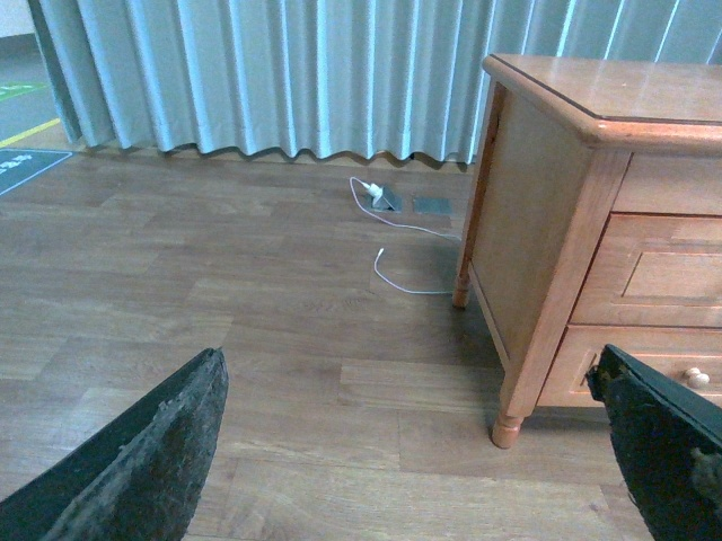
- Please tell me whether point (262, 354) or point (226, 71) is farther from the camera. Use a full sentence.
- Comparing how far point (262, 354) and point (226, 71) are from the camera, the farther is point (226, 71).
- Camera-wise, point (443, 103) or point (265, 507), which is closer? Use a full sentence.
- From the camera's viewpoint, the closer of point (443, 103) and point (265, 507) is point (265, 507).
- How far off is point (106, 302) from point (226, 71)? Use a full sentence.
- Point (106, 302) lies at a distance from point (226, 71) of about 100.6 cm.
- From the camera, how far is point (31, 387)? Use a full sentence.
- Relative to the camera, point (31, 387) sits at a depth of 78.7 cm.
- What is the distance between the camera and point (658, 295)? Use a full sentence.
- The z-distance from the camera to point (658, 295) is 51.7 cm.
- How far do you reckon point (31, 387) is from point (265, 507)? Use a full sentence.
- From point (31, 387) to point (265, 507) it is 49.7 cm.
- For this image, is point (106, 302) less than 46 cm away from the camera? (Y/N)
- N
